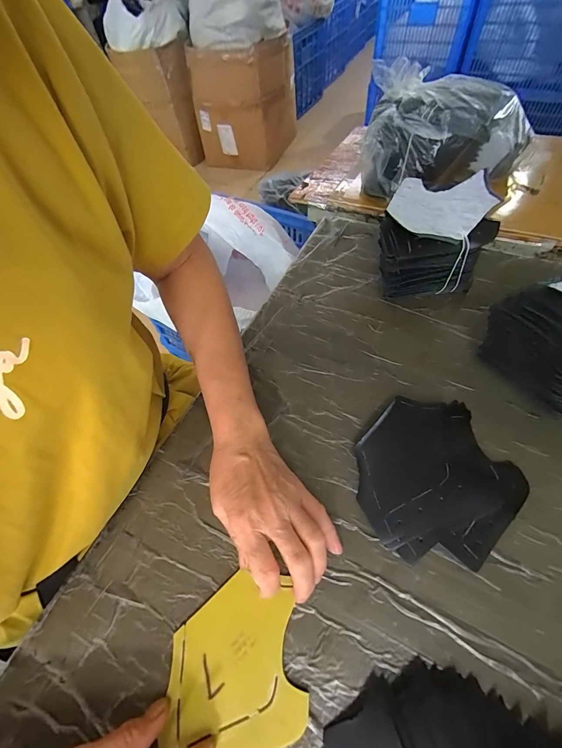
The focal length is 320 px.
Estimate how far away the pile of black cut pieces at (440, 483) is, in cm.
30.1
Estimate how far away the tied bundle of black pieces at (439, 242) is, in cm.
39.4
